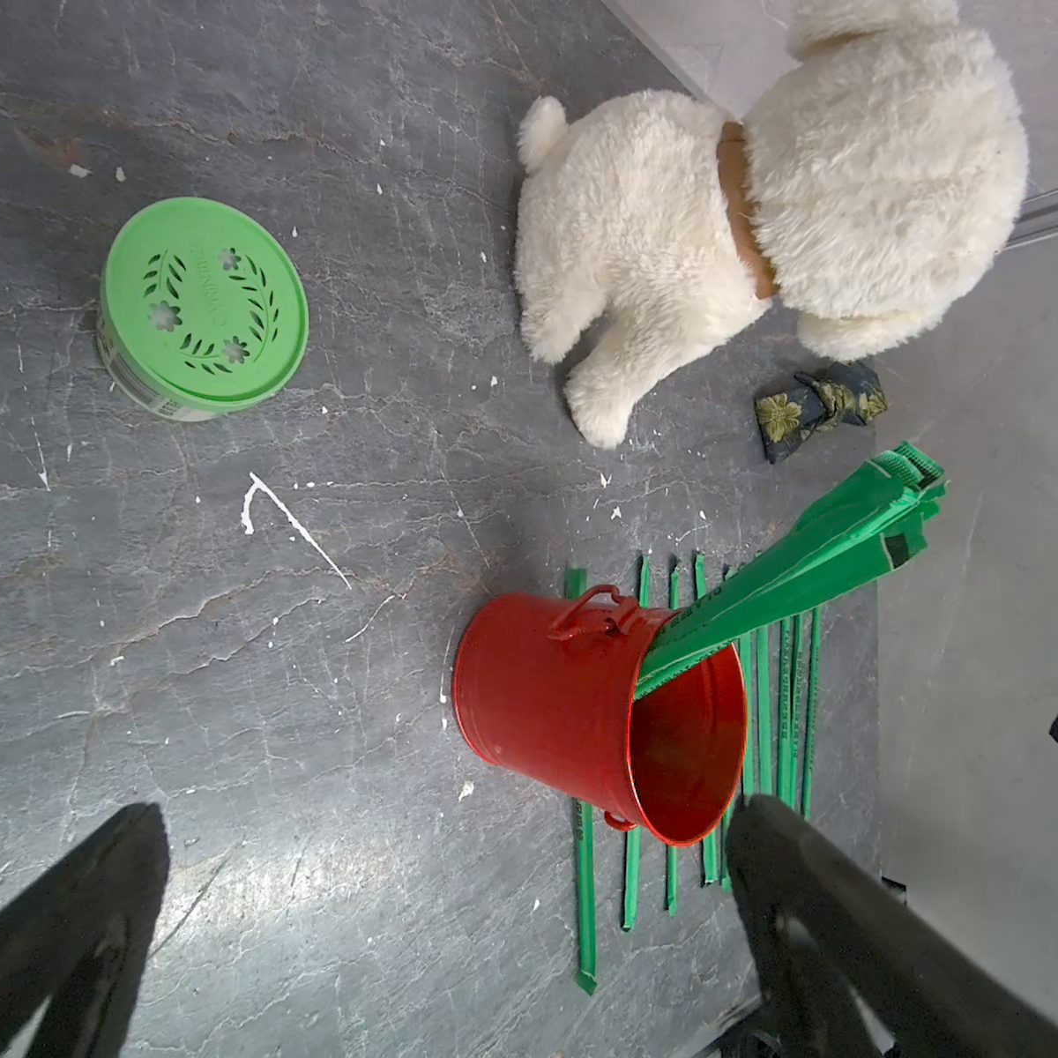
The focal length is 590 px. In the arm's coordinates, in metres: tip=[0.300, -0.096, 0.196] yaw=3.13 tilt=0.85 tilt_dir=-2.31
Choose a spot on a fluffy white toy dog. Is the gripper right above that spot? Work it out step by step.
Fluffy white toy dog: pixel (853, 204)
Where the gripper would land: (179, 690)
Offset right in the picture ~ 0.222 m
Offset up in the picture ~ 0.191 m
Picture right, in the arm's axes = (cos(yaw), sin(yaw)) = (cos(3.13), sin(3.13)) = (-1.000, 0.012)
Picture up, in the arm's axes = (-sin(yaw), cos(yaw)) = (-0.012, -1.000)
Move = offset right * picture right + offset up * picture up = 0.222 * (-1.000, 0.012) + 0.191 * (-0.012, -1.000) = (-0.224, -0.188) m
Target = tip + move = (0.300, -0.096) + (-0.224, -0.188) = (0.076, -0.284) m
Distance to move = sqrt((-0.224)**2 + (-0.188)**2) = 0.292 m
Lined up (within 0.02 m)? 0.292 >= 0.02, so no
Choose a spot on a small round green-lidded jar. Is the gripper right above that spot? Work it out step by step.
Small round green-lidded jar: pixel (201, 292)
Where the gripper would land: (179, 690)
Offset right in the picture ~ -0.013 m (measured in the arm's xy plane; from this camera angle, the point appears right of the landing spot)
Offset up in the picture ~ 0.132 m
Picture right, in the arm's axes = (cos(yaw), sin(yaw)) = (cos(3.13), sin(3.13)) = (-1.000, 0.012)
Picture up, in the arm's axes = (-sin(yaw), cos(yaw)) = (-0.012, -1.000)
Move = offset right * picture right + offset up * picture up = -0.013 * (-1.000, 0.012) + 0.132 * (-0.012, -1.000) = (0.011, -0.132) m
Target = tip + move = (0.300, -0.096) + (0.011, -0.132) = (0.311, -0.228) m
Distance to move = sqrt(0.011**2 + (-0.132)**2) = 0.132 m
Lined up (within 0.02 m)? 0.132 >= 0.02, so no
